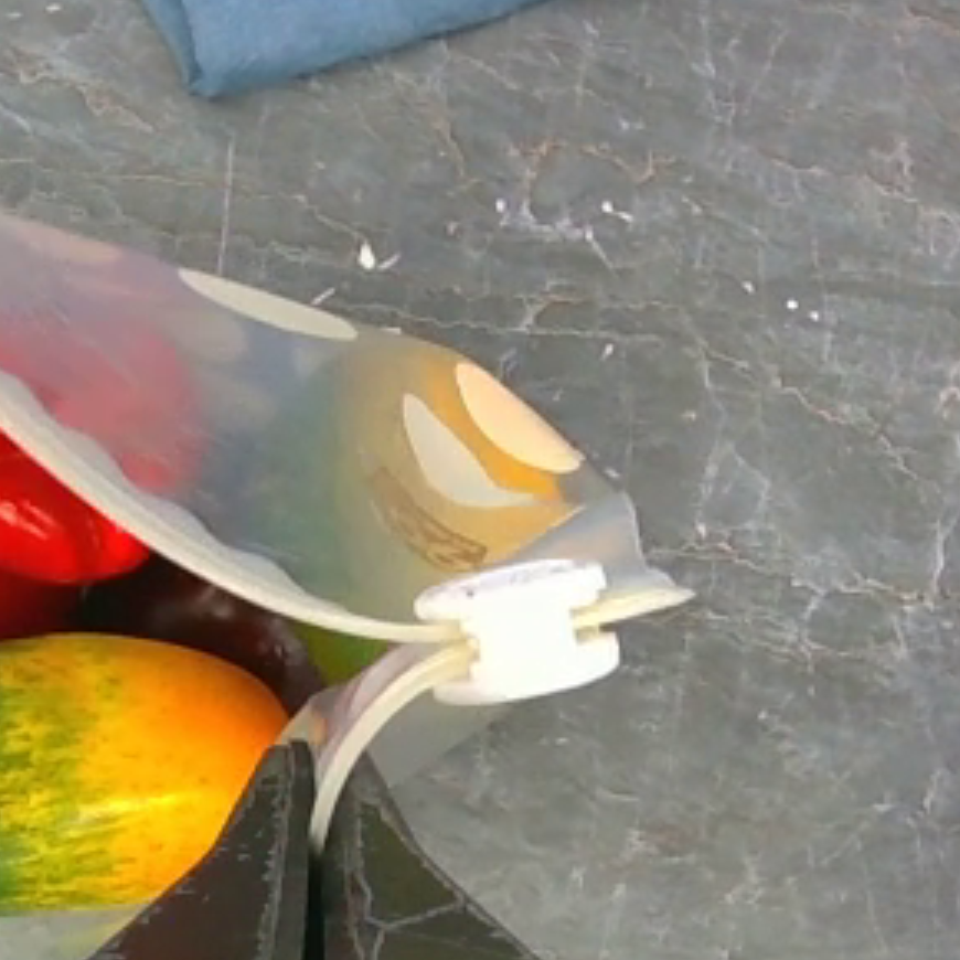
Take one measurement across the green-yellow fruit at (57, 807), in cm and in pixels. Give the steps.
Actual size: about 5.4 cm
Endpoints: (57, 637), (57, 908)
Apparent size = 908 - 637 = 271 px
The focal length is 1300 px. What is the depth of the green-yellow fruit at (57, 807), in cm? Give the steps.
Depth = focal length * actual size / apparent size = 1300 * 5.4 / 271 = 25.9 cm
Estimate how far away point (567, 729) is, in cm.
36.3
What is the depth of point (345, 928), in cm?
9.3
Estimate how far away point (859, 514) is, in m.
0.368
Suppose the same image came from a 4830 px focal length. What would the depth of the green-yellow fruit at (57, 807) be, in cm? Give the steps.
Depth = focal length * actual size / apparent size = 4830 * 5.4 / 271 = 96.2 cm
